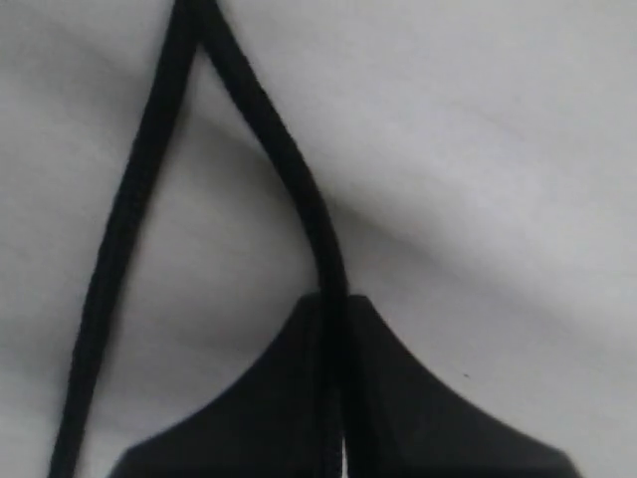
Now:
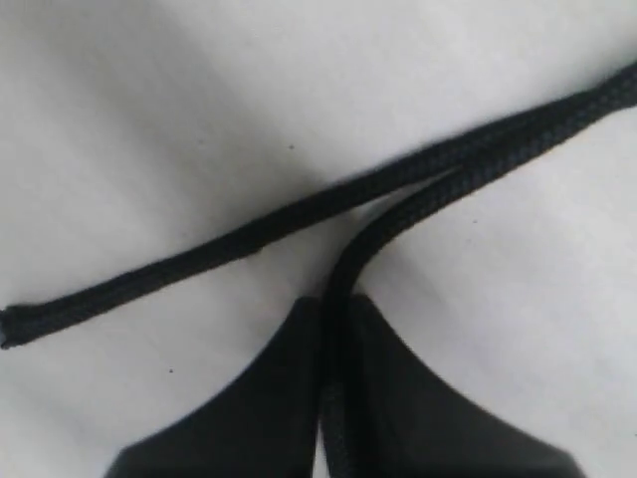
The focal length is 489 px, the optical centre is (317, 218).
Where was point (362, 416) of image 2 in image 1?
on the gripper
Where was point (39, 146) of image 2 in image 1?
out of view
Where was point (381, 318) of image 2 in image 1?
on the gripper
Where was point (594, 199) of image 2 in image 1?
out of view
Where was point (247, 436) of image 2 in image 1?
on the gripper
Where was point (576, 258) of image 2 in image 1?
out of view
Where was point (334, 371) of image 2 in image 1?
on the gripper
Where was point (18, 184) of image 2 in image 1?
out of view
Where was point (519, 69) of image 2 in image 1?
out of view
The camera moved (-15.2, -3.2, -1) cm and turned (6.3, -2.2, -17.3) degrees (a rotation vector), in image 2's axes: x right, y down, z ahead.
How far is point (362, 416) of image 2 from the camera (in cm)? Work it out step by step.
Same point in image 1: it moves with the camera, so can't triangulate
Depth by eye ≈ 8.1 cm
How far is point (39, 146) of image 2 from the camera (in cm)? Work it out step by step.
Same point in image 1: out of view, so can't triangulate
Depth by eye ≈ 10.9 cm
